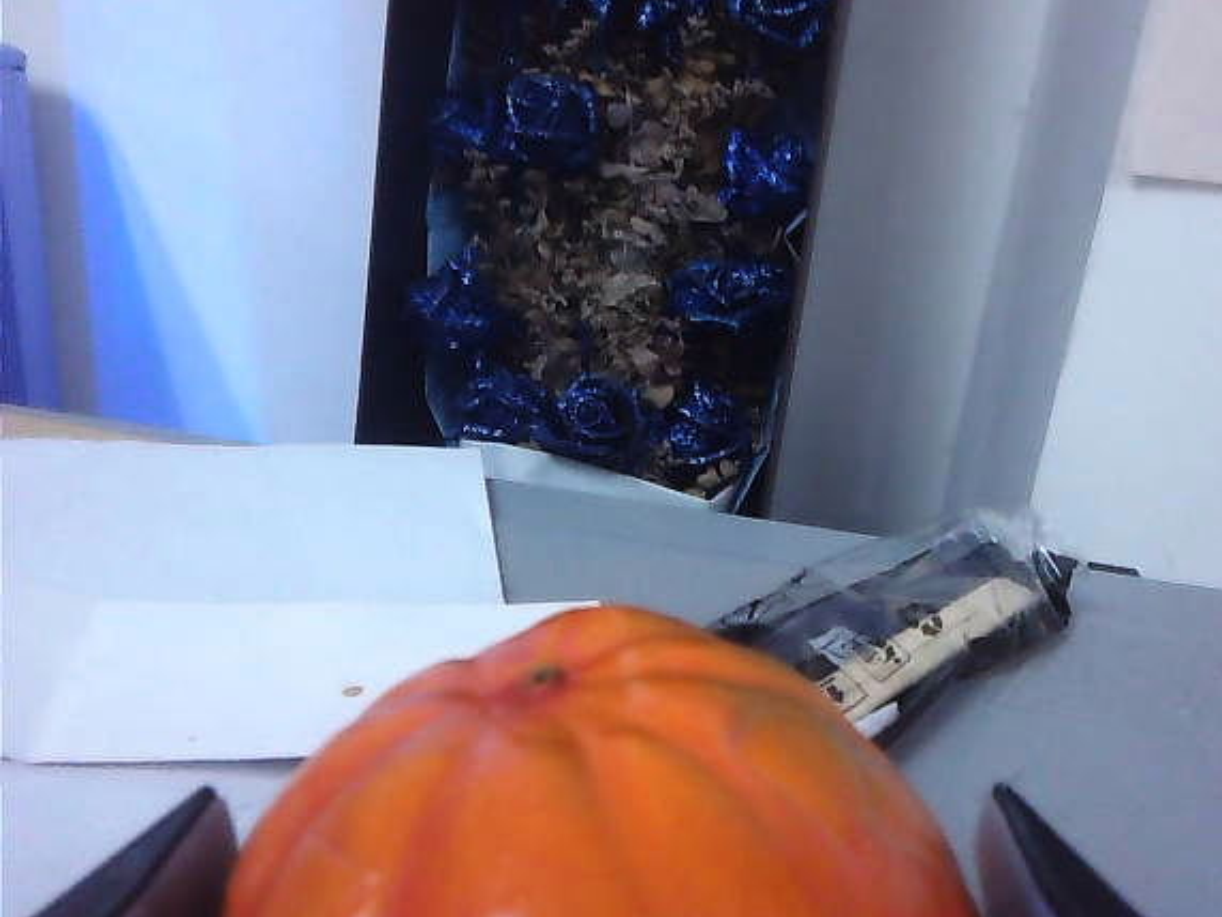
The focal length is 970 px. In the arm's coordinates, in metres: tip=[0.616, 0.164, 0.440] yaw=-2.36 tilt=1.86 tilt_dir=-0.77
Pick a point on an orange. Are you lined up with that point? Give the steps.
Orange: pixel (601, 787)
Spot straight below the gripper: (605, 798)
Offset right in the image ≈ 0.000 m
Offset up in the image ≈ -0.016 m
Image right, in the arm's axes = (cos(yaw), sin(yaw)) = (cos(-2.36), sin(-2.36)) = (-0.710, -0.704)
Image up, in the arm's axes = (-sin(yaw), cos(yaw)) = (0.704, -0.710)
Move = offset right × image right + offset up × image up = 0.000 × (-0.710, -0.704) + (-0.016) × (0.704, -0.710) = (-0.011, 0.011) m
New position = tip + move = (0.616, 0.164) + (-0.011, 0.011) = (0.605, 0.175) m
Length of the move = √((-0.011)² + 0.011²) = 0.016 m
Lined up (within 0.02 m)? 0.016 < 0.02, so yes
